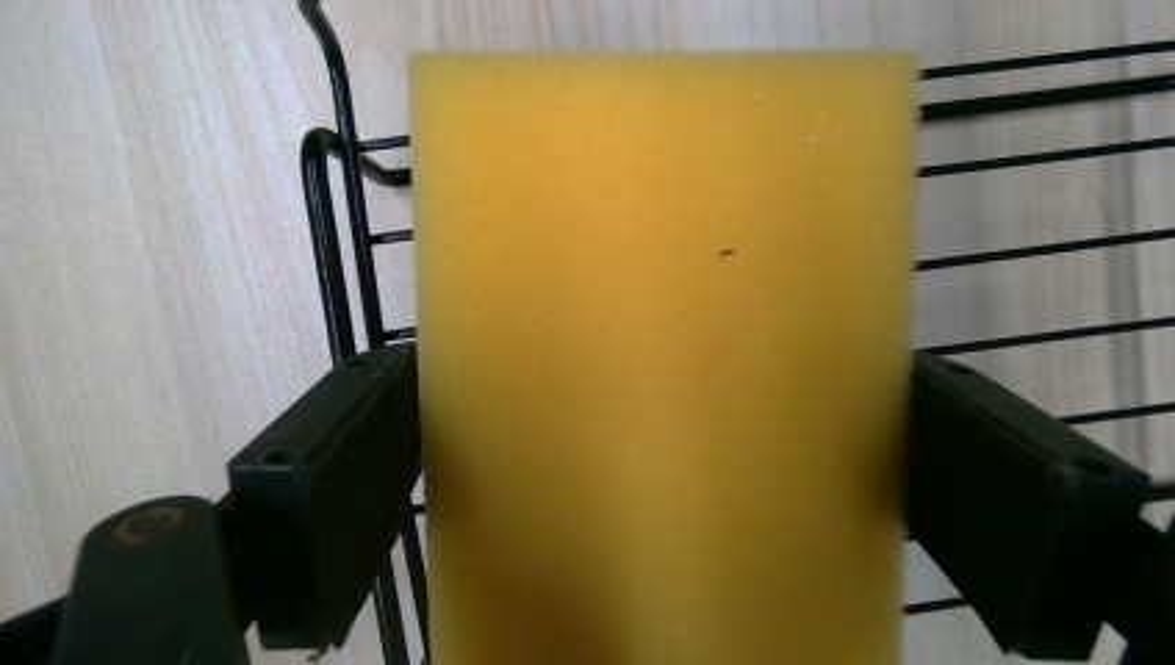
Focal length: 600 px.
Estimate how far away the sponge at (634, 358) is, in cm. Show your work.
True span ≈ 6.0 cm
Opposite edges: (419, 358), (907, 358)
Span in the image = 907 - 419 = 488 px
Depth = focal length · true span / span in the image = 600 · 6.0 / 488 = 7.4 cm
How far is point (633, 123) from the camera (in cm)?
6.5
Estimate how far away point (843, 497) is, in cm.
7.3
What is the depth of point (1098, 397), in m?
0.156
